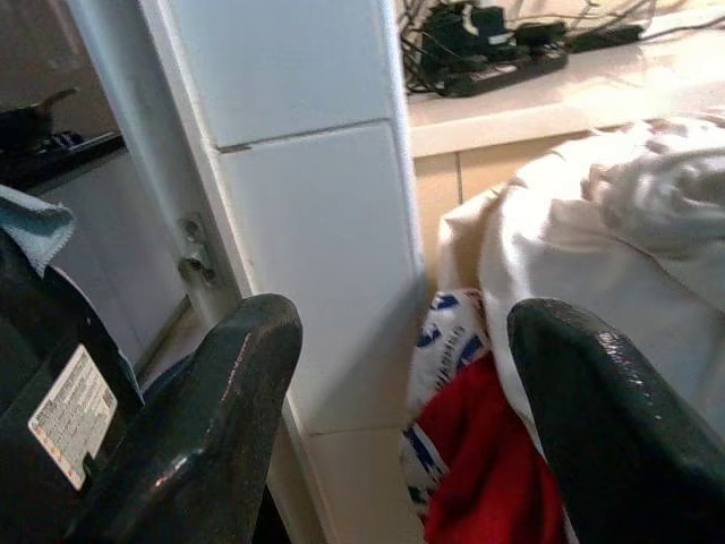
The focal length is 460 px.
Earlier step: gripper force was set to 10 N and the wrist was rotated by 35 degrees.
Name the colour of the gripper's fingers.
Black or very dark
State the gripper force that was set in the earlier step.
The gripper force was set to 10 N.
what depth is the spot at pixel [471, 478] at
In inches, please. Format: JSON
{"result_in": 8.7}
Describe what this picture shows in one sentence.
Two dark gripper fingers reach toward a tiled wall edge, with a pile of fabrics on the right, a ledge holding tangled cables above it, and a black object with a label on the left.
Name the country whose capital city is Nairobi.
Nairobi is the capital of Kenya.
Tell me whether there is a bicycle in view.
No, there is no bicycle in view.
